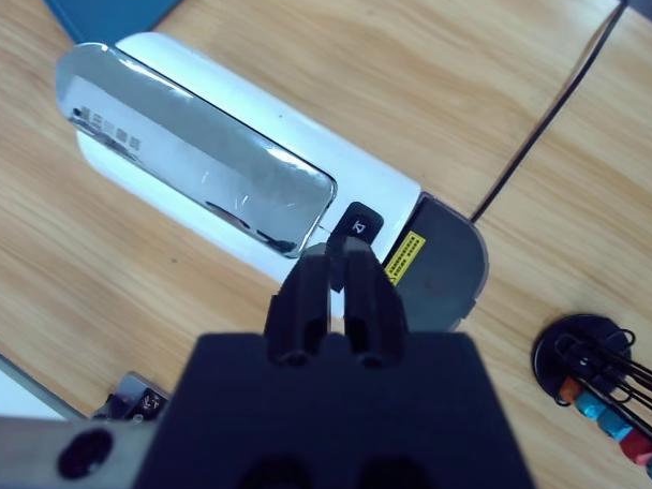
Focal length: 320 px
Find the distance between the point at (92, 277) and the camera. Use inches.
17.2

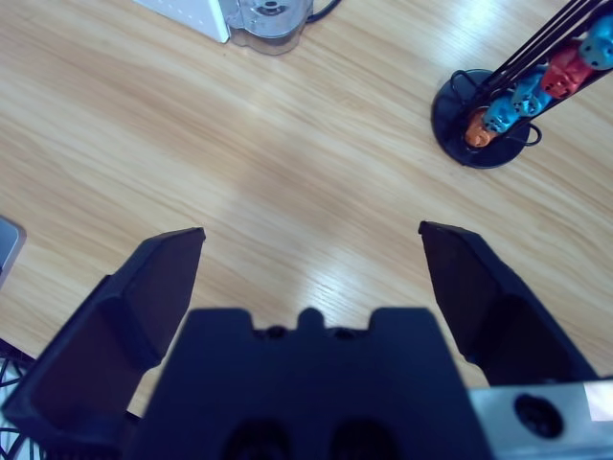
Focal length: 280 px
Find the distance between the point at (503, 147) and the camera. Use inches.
12.1

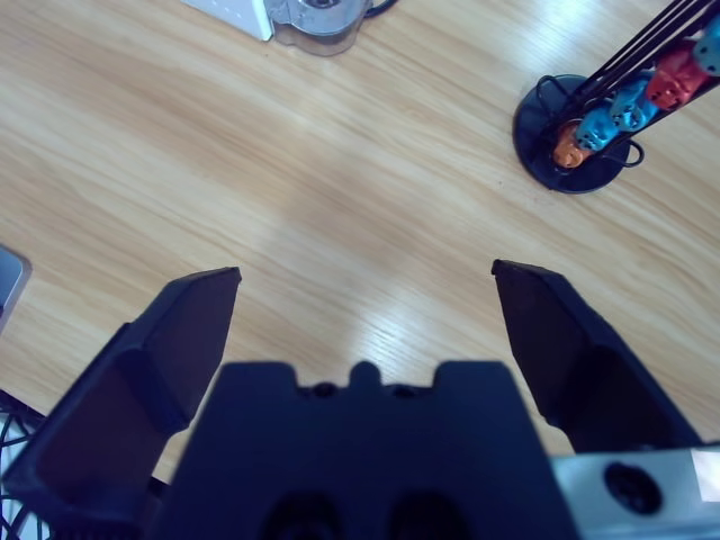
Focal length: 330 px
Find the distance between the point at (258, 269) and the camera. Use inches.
11.5

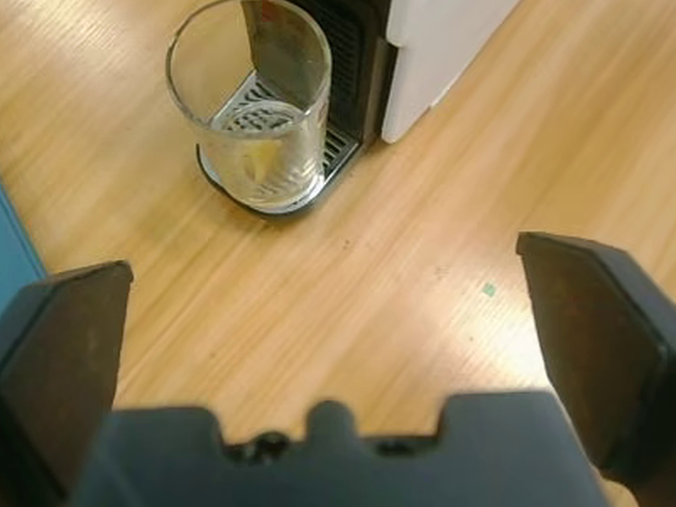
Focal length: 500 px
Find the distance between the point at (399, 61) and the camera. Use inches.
10.0

